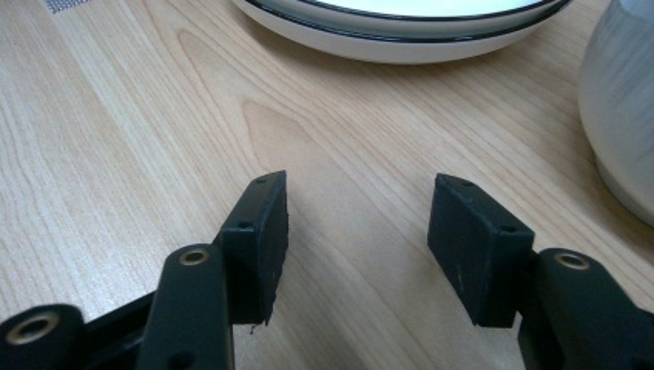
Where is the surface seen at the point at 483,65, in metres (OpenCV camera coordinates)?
(0.073, -0.055, 0.154)

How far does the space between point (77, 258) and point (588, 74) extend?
0.166m

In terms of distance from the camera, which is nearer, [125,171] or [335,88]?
[125,171]

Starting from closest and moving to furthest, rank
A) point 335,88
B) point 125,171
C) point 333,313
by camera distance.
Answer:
point 333,313
point 125,171
point 335,88

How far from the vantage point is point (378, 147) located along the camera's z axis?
128 mm

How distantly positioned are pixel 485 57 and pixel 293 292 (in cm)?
13.7

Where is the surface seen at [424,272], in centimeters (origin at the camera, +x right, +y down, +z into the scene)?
(3.1, 2.7, 10.4)

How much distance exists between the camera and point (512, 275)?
0.225 feet

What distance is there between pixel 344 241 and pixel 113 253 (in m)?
0.073

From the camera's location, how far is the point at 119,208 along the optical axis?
0.112 m

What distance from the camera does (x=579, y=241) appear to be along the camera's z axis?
0.363ft

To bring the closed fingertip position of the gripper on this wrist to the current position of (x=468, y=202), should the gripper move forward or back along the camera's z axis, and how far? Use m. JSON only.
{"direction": "back", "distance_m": 0.035}

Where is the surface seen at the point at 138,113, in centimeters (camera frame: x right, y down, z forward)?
(-7.6, -2.9, 13.4)

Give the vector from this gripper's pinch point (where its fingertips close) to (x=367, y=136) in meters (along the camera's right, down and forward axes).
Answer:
(0.007, -0.025, 0.018)

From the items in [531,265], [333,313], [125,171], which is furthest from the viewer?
[125,171]

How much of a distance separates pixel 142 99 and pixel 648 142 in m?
0.166

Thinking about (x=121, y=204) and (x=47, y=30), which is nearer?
(x=121, y=204)

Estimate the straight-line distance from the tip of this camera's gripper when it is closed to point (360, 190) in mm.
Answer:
8

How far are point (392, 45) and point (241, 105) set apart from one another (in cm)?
6.4

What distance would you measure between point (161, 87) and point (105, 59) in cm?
3.4

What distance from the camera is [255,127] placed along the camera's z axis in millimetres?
131

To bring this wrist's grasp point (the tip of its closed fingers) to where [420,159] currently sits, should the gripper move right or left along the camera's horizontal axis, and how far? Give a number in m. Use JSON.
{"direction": "right", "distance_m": 0.026}

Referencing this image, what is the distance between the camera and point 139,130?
12.9cm

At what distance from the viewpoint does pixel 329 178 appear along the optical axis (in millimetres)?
121

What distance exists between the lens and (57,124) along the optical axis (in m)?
0.130

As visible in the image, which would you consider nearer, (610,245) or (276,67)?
(610,245)

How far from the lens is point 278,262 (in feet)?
0.270
